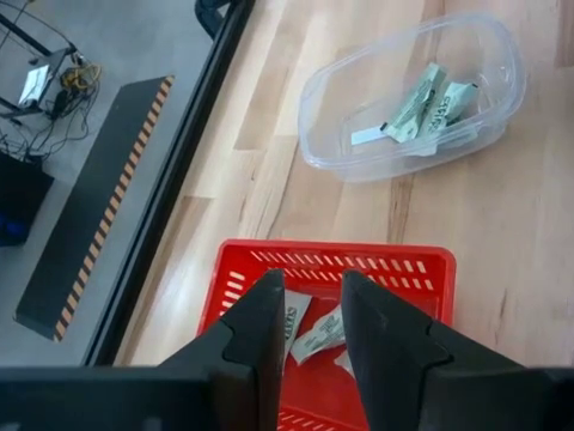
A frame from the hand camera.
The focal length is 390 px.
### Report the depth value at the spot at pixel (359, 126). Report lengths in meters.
0.323 m

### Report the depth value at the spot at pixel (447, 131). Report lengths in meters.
0.247 m

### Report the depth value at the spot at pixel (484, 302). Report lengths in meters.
0.228 m

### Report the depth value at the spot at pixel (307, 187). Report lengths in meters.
0.324 m

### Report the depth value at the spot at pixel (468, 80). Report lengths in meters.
0.291 m

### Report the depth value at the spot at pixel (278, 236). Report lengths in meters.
0.318 m

